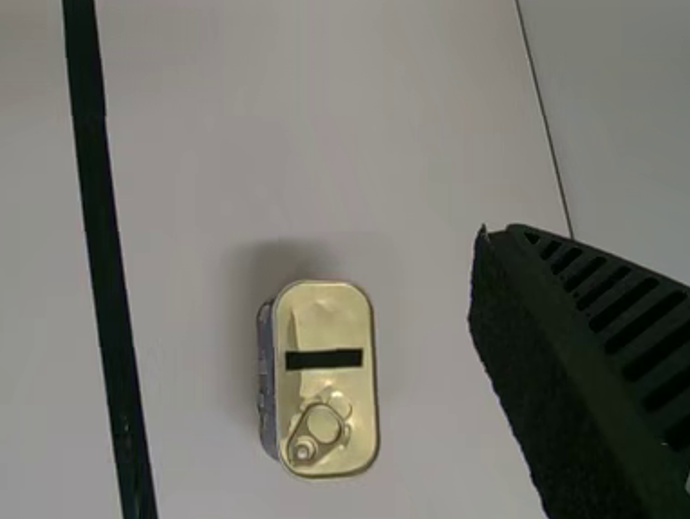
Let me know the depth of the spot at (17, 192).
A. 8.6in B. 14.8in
B
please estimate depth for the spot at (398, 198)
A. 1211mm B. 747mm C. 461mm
C
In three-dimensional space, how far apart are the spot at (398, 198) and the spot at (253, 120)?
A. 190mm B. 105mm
B
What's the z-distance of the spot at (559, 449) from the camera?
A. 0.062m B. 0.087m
B
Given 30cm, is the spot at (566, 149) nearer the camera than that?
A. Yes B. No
B
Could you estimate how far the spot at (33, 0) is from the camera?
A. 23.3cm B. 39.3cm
B
